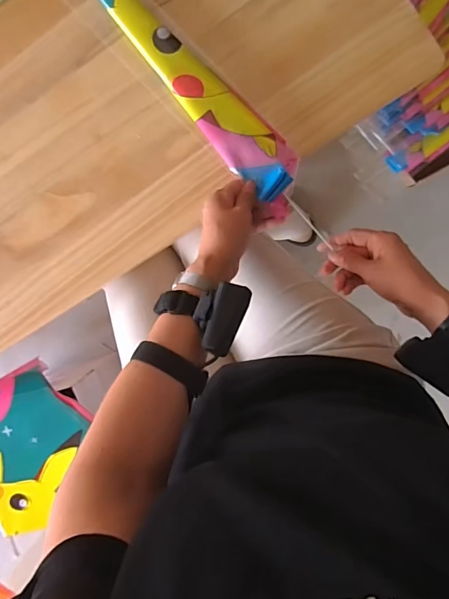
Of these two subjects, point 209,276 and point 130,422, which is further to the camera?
point 209,276

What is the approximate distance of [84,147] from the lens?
1.834 feet

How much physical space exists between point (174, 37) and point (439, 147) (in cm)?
66.8

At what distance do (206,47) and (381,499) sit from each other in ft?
1.76

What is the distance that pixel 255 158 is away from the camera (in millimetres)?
509

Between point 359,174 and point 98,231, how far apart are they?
2.141 feet

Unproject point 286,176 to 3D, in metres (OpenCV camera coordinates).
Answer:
(0.077, -0.151, 0.500)

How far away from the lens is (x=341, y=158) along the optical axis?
0.93 meters

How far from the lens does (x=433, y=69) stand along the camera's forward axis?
0.49m

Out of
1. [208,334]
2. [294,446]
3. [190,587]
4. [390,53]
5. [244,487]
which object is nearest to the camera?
[190,587]

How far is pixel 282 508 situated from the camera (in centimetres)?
23.3

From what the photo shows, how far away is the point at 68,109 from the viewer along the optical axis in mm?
555

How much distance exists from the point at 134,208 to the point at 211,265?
0.607ft

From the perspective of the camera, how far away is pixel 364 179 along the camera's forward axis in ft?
3.16

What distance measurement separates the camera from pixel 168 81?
1.674 ft

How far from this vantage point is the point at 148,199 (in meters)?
0.56

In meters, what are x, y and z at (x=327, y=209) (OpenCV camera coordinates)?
(0.248, -0.217, 0.988)

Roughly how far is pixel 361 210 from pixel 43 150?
730 millimetres

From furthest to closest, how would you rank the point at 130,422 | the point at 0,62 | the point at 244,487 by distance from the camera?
the point at 0,62
the point at 130,422
the point at 244,487

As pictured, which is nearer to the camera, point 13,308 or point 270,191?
point 270,191

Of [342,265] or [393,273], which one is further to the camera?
[342,265]

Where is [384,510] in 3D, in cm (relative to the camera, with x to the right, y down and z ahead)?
(7.9, 10.4, 21.6)

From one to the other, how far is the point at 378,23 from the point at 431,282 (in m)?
0.34
